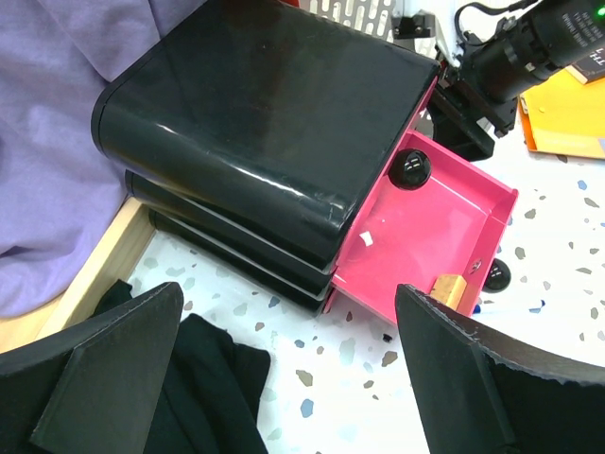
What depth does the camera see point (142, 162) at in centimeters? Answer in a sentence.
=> The estimated depth of point (142, 162) from the camera is 24.2cm.
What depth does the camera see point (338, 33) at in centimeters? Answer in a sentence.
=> The estimated depth of point (338, 33) from the camera is 28.4cm.
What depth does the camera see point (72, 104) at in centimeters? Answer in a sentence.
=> The estimated depth of point (72, 104) from the camera is 30.0cm.
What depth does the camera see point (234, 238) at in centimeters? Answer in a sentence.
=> The estimated depth of point (234, 238) from the camera is 28.0cm.
